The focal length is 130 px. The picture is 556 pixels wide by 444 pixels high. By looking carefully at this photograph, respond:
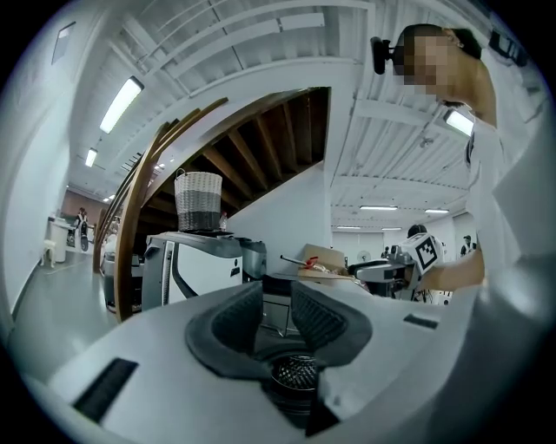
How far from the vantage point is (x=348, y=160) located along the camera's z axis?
2.13 meters

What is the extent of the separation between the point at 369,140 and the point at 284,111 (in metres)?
1.47

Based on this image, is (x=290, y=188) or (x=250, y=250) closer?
(x=250, y=250)

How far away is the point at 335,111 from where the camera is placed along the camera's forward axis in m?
1.03

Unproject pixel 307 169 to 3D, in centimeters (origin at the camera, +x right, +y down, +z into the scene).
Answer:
(52.7, -86.6, 210.9)

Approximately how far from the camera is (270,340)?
39.8cm

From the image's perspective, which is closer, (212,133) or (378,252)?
(212,133)

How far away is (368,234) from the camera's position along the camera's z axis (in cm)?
518.6

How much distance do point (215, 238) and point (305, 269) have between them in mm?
843

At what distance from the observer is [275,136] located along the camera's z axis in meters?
1.31

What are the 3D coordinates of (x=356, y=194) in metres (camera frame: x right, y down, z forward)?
(2.300, -0.744, 3.408)

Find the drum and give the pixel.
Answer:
(295,373)

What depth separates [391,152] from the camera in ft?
5.43

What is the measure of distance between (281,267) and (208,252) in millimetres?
1384

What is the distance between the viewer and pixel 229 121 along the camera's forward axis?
909 mm

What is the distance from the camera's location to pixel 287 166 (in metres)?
1.88

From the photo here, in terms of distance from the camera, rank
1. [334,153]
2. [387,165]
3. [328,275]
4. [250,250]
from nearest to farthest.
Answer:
[328,275] < [250,250] < [334,153] < [387,165]

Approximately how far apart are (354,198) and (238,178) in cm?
352.9
